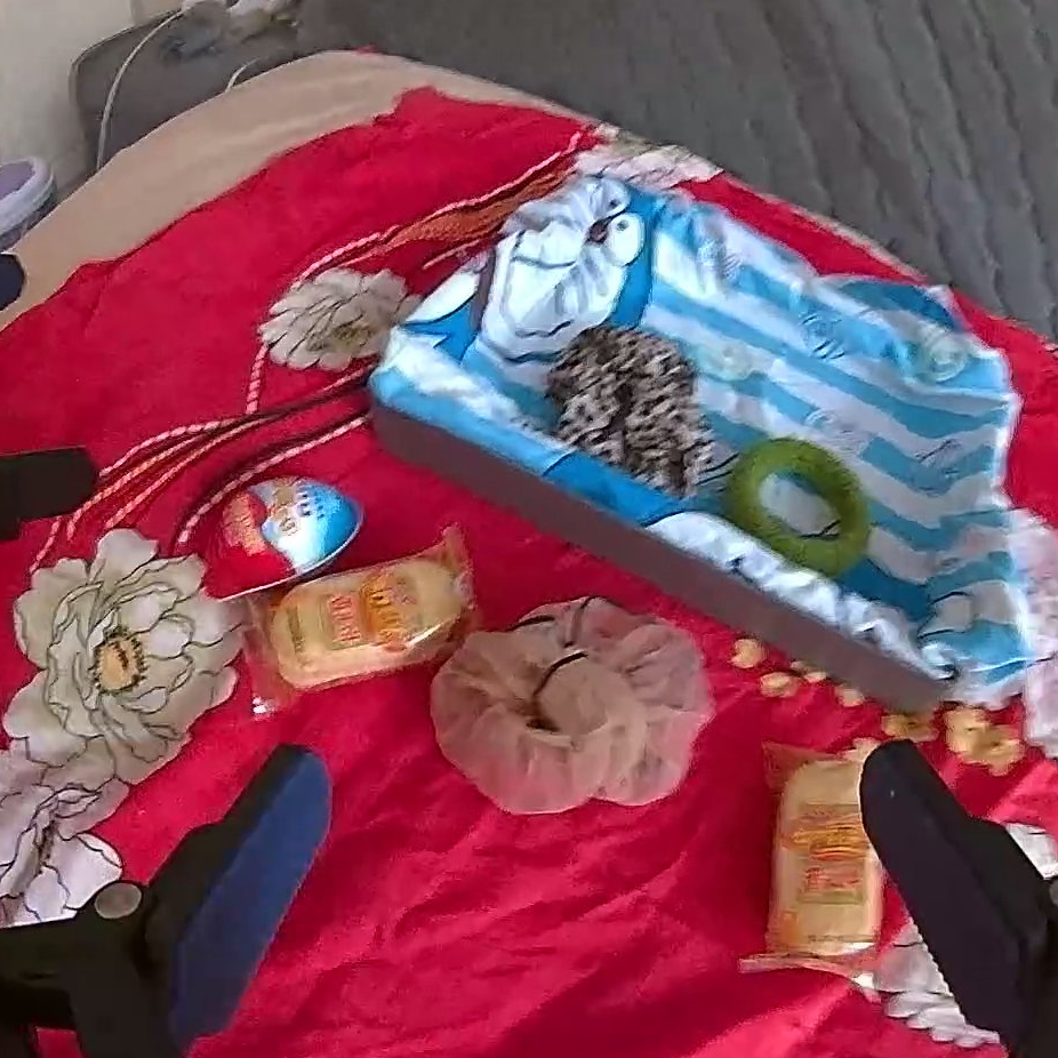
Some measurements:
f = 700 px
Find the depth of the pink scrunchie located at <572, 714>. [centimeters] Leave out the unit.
23.2
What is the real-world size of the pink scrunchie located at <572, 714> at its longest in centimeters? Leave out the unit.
10.8
